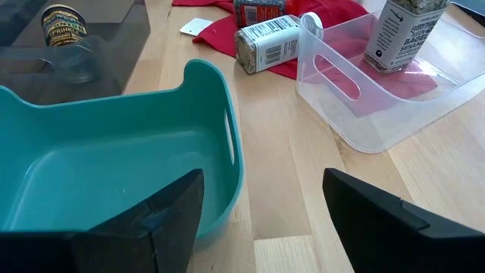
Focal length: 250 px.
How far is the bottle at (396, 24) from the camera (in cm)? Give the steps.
Real span ≈ 5.8 cm
Opposite edges: (380, 14), (424, 42)
Apparent span = √((424 - 380)² + (42 - 14)²) = 52 px
Depth = focal length · real span / apparent span = 250 · 5.8 / 52 = 27.9 cm
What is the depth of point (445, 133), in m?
0.253
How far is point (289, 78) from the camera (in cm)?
30.7
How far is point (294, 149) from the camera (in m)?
0.246
